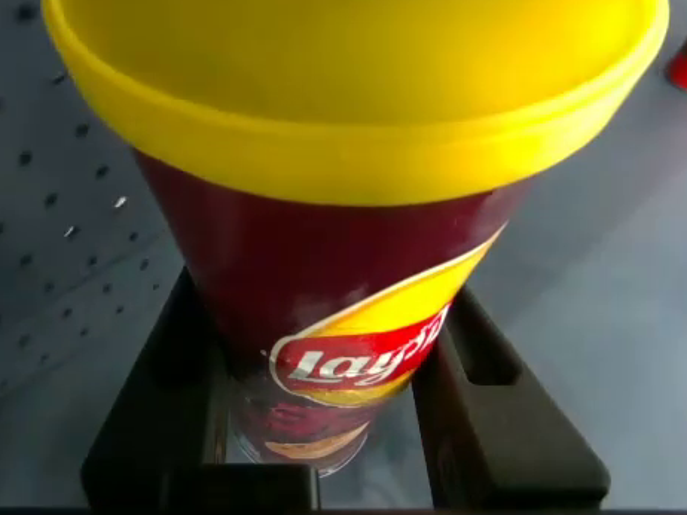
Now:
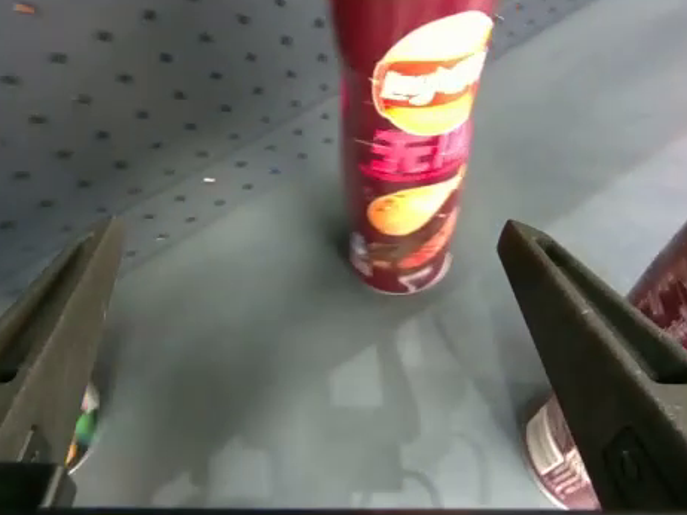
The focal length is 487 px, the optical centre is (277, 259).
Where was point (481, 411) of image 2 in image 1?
out of view
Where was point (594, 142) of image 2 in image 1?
[535, 223]
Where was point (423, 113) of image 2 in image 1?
moved
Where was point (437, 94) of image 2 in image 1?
moved
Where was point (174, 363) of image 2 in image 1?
out of view
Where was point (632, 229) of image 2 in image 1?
[587, 333]
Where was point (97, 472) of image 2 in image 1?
out of view
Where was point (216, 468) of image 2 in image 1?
out of view
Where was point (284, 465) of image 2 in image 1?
out of view
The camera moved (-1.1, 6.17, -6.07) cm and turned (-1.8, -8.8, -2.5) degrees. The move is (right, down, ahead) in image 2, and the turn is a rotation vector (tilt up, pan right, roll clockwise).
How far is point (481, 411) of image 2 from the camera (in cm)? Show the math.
Match in image 1: out of view, so can't triangulate
Estimated depth ≈ 26.2 cm
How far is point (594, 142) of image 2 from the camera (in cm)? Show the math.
Match in image 1: (535, 223)
Lens distortion: small
With the camera's turn undone = (535, 223) rotated by (1.8, 8.8, 2.5) degrees = (643, 217)
Disparity in y = 217 - 142 = 75 px
Pixels from centre = 217 - 259 = -42 px
Depth = (focal length · move down - pixels from centre · move ahead) / disparity = (487 · 6.17 - (-42) · (-6.07)) / 75 = (3004.79 - 254.94) / 75 = 2749.85 / 75 = 36.7 cm
